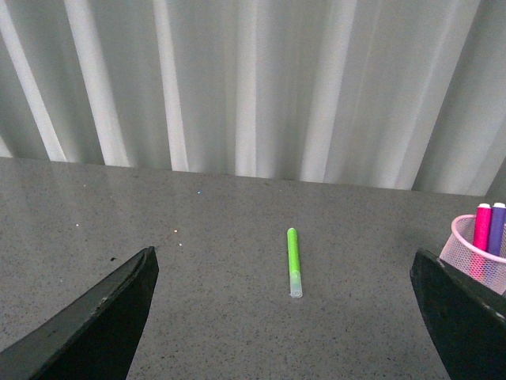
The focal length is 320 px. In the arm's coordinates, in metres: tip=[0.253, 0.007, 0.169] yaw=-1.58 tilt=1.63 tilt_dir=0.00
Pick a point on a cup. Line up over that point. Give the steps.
Cup: pixel (482, 262)
Where the gripper would land: below the picture
Offset right in the picture ≈ 0.271 m
Offset up in the picture ≈ 0.218 m
Picture right, in the arm's axes = (cos(yaw), sin(yaw)) = (cos(-1.58), sin(-1.58)) = (-0.009, -1.000)
Picture up, in the arm's axes = (-sin(yaw), cos(yaw)) = (1.000, -0.009)
Move = offset right × picture right + offset up × picture up = 0.271 × (-0.009, -1.000) + 0.218 × (1.000, -0.009) = (0.216, -0.273) m
Goal = tip + move = (0.253, 0.007) + (0.216, -0.273) = (0.469, -0.266) m
Distance to move = √(0.216² + (-0.273)²) = 0.348 m
Lined up before moving (within 0.02 m)? 0.348 ≥ 0.02, so no
